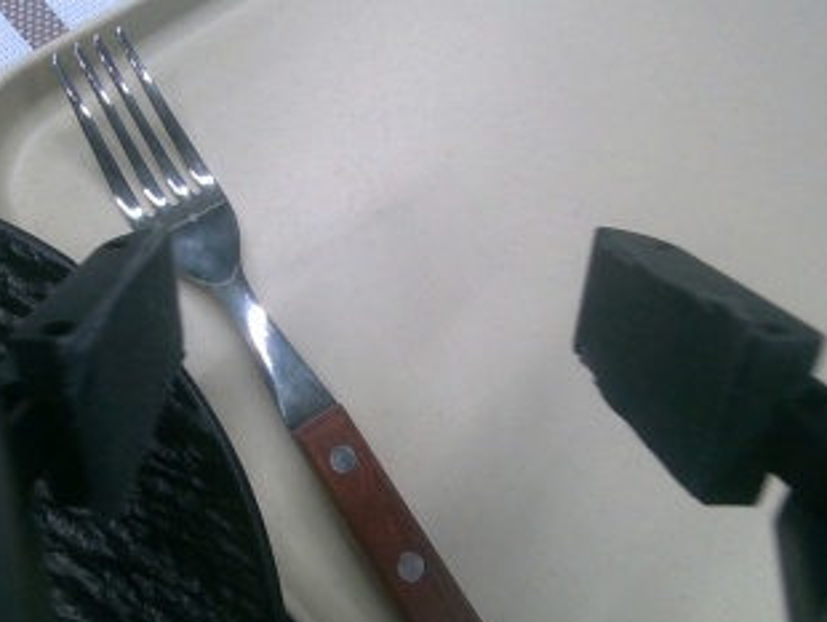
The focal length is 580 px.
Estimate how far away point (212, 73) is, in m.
0.163
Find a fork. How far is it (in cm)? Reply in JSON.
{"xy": [188, 209], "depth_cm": 15.0}
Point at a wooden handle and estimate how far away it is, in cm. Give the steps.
Position in the image: (388, 535)
Opposite edges: (363, 552), (414, 519)
Size in the image = √((414 − 363)² + (552 − 519)²) = 61 px
Real size ≈ 1.3 cm
Distance = focal length × real size ÷ size in the image = 580 × 1.3 ÷ 61 = 12.4 cm
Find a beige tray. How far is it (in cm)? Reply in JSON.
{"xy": [428, 134], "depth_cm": 16.8}
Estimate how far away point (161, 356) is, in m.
0.099
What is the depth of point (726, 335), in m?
0.077
